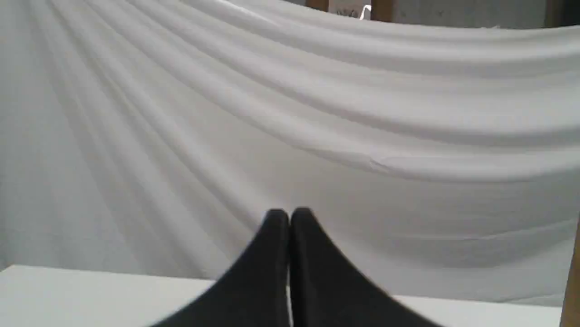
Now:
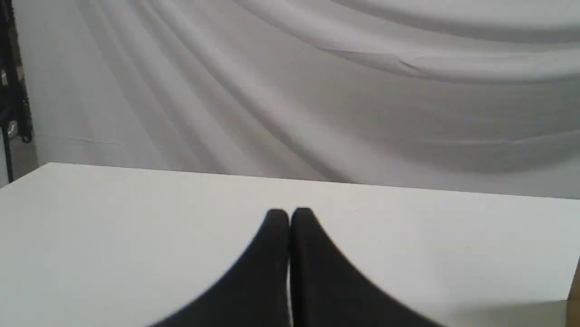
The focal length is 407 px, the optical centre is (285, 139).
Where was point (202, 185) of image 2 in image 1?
[172, 296]
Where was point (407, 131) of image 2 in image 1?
[380, 228]
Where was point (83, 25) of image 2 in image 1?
[63, 120]
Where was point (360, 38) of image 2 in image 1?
[333, 138]
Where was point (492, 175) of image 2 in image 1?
[466, 273]
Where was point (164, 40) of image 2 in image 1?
[143, 135]
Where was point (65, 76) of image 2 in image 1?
[38, 169]
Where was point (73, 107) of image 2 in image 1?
[43, 200]
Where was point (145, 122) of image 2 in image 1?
[116, 216]
